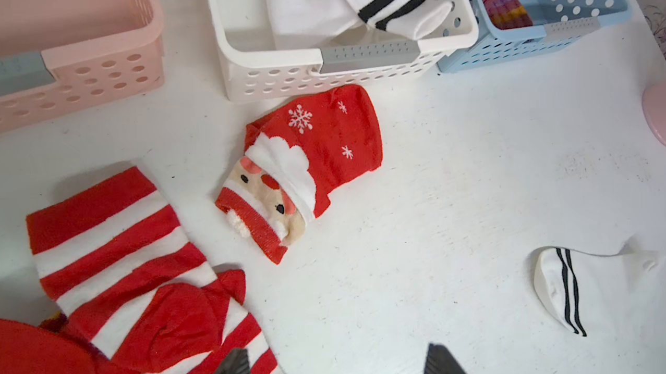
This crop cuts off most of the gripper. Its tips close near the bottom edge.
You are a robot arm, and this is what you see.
1. how far ahead along the gripper direction is the white sock at pixel <595, 291>
207 mm
2. How far ahead, along the approach direction, is the white basket at pixel <254, 65> from the gripper fingers?
161 mm
3. I want to know how far the Santa-face sock at pixel <313, 143> is from the camera.
295 mm
4. In the wrist cam, what up/down offset separates the end effector's pointing axis from the white basket at pixel <254, 65>?
42 mm up
5. If I wanted my jaws lined up with the white sock at pixel <595, 291>, how far would I slide sideways?
265 mm right
6. My fingers vs the Santa-face sock at pixel <313, 143>: how far apart, left to right?
22 mm left
